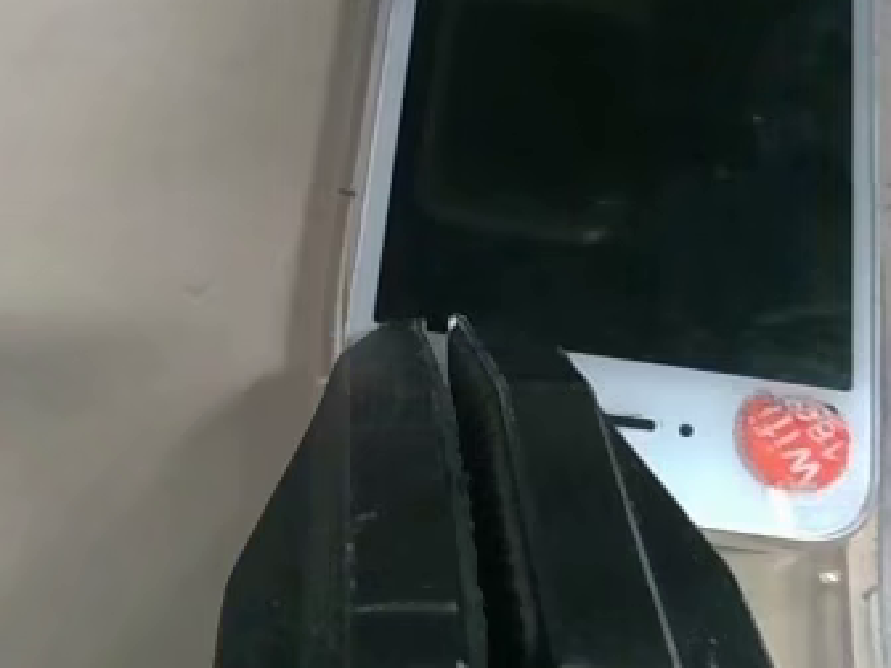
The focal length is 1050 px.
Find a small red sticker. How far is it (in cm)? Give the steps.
Location: (791, 444)
Edges: (738, 442), (852, 442)
Size in the image = 852 - 738 = 114 px
True size: about 1.1 cm
Depth = focal length * true size / size in the image = 1050 * 1.1 / 114 = 10.1 cm
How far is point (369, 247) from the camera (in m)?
0.107
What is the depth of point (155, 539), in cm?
9.9
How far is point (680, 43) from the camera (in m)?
0.115
